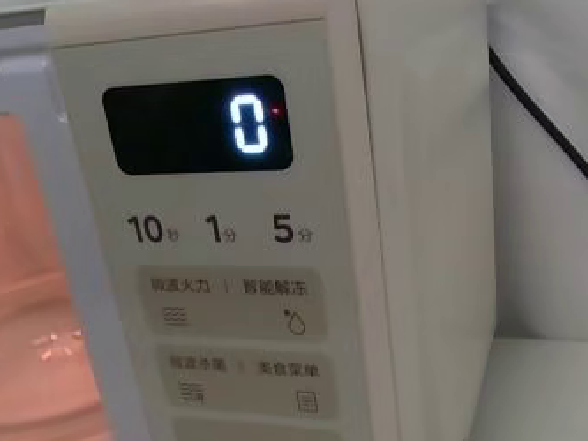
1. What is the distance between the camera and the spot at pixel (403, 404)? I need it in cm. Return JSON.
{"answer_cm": 21.3}
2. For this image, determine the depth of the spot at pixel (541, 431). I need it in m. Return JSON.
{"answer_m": 0.385}
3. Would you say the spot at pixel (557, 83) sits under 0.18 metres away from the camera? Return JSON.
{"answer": false}
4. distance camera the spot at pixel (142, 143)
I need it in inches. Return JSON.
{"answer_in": 7.7}
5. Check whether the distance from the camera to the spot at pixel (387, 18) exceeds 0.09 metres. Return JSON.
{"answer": true}
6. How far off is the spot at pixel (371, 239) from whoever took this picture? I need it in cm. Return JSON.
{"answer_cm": 18.7}
